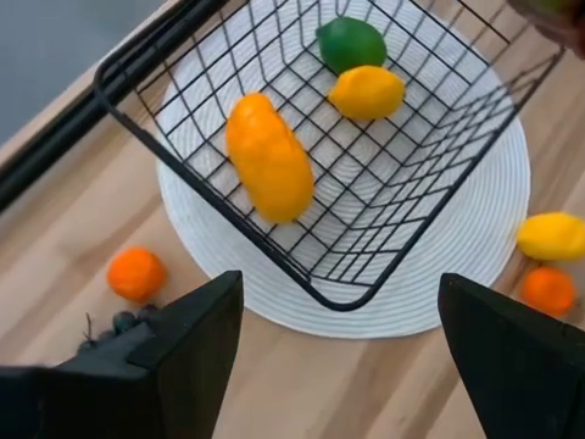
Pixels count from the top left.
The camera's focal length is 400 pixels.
Input: If you cropped inward from the right edge of this photo, which would be cut off first, the lemon at pixel [366, 90] or the mango at pixel [271, 155]?
Output: the lemon
Input: Which would a vertical shutter slit moving right-to-left across the frame expose last, the mango at pixel [271, 155] or the lemon at pixel [366, 90]?
Output: the mango
